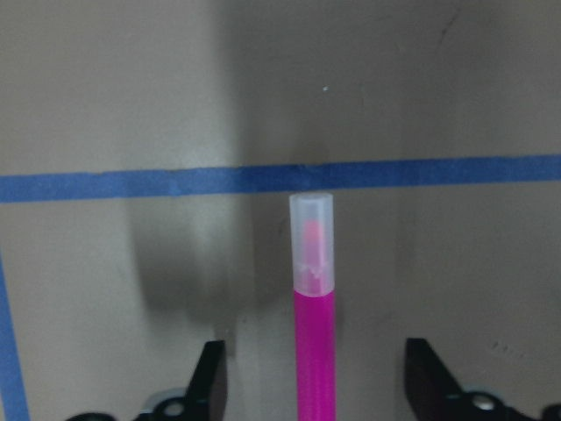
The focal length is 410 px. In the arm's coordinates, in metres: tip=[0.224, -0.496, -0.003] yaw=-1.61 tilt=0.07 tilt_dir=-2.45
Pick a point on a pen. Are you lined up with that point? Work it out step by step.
Pen: pixel (310, 208)
Going straight down, the gripper lands at: (314, 357)
Gap right in the picture ≈ -0.001 m
Gap up in the picture ≈ 0.061 m
Picture right, in the arm's axes = (cos(yaw), sin(yaw)) = (cos(-1.61), sin(-1.61)) = (-0.039, -0.999)
Picture up, in the arm's axes = (-sin(yaw), cos(yaw)) = (0.999, -0.039)
Move = gap right × picture right + gap up × picture up = -0.001 × (-0.039, -0.999) + 0.061 × (0.999, -0.039) = (0.061, -0.001) m
New position = tip + move = (0.224, -0.496) + (0.061, -0.001) = (0.285, -0.497) m
Distance to move = √(0.061² + (-0.001)²) = 0.061 m
Lined up (within 0.02 m)? 0.061 ≥ 0.02, so no
